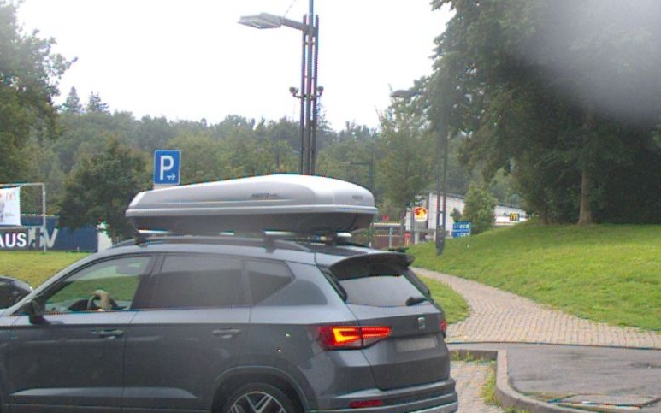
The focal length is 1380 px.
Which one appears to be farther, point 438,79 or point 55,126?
point 55,126

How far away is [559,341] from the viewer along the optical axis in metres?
20.2

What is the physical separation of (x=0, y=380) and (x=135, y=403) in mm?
1274

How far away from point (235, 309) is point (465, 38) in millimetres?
35455

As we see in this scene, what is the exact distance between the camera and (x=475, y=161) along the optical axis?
55760 mm

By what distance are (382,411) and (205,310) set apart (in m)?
1.49

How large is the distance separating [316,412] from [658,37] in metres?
37.1

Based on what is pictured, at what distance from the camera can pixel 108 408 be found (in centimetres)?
977

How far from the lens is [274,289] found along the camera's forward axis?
9283mm

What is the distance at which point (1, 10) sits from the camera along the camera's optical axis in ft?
187

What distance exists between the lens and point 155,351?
9.65 meters

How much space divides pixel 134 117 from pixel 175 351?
16083 millimetres

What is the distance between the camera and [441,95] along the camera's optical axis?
44320mm

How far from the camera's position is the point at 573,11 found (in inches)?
1771

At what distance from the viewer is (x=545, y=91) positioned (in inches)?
1776

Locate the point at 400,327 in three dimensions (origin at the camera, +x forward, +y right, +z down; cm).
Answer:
(912, 46, 77)

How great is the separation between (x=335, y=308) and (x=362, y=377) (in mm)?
462

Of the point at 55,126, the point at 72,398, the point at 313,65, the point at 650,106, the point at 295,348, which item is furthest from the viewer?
the point at 55,126

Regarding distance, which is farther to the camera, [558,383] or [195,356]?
[558,383]

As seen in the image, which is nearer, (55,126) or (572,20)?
(572,20)

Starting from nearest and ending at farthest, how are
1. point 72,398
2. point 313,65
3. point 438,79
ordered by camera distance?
point 72,398, point 313,65, point 438,79

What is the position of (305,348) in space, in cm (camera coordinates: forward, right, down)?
(904, -16, 88)

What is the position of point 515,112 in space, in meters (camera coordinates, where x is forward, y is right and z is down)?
(49.75, 6.67, -3.25)
